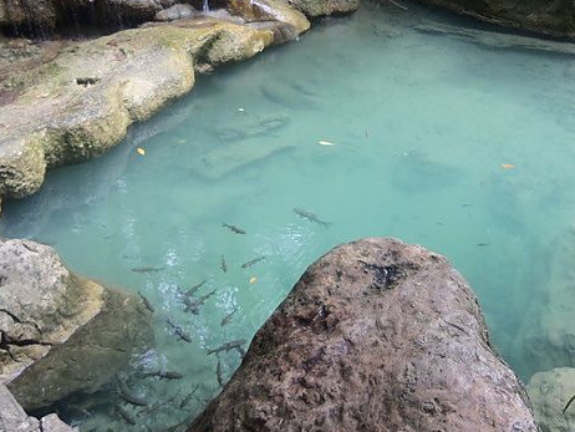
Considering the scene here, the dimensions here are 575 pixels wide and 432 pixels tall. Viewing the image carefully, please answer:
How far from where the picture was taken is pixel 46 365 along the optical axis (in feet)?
11.7

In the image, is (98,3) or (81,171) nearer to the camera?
(81,171)

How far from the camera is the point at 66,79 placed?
558 centimetres

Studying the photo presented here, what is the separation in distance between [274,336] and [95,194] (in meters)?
3.14

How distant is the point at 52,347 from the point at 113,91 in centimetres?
256

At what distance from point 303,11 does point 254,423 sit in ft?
20.9

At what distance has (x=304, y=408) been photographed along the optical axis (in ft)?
6.99

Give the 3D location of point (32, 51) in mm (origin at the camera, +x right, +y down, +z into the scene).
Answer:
(-2652, -1712, 6653)

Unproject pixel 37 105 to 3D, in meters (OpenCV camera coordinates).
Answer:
(-2.06, -0.91, 5.29)

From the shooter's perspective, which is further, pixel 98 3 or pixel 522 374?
pixel 98 3

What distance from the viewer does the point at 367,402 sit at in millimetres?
2105

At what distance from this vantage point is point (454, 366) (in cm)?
213

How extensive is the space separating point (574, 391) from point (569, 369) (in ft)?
0.63

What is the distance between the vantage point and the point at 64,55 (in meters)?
5.88

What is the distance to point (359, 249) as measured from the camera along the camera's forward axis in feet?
8.87

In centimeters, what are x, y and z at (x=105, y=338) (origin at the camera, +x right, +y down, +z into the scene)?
(-106, 71, 380)

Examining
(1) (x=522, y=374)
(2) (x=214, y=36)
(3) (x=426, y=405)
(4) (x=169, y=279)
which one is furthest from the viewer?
(2) (x=214, y=36)

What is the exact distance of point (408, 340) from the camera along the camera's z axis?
2.23 meters

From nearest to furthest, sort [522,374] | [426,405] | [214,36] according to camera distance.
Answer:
[426,405], [522,374], [214,36]

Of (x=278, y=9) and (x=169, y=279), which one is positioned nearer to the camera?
(x=169, y=279)

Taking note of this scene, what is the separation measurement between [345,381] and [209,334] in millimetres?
1956

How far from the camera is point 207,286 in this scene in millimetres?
4348

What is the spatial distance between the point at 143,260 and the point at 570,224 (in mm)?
3079
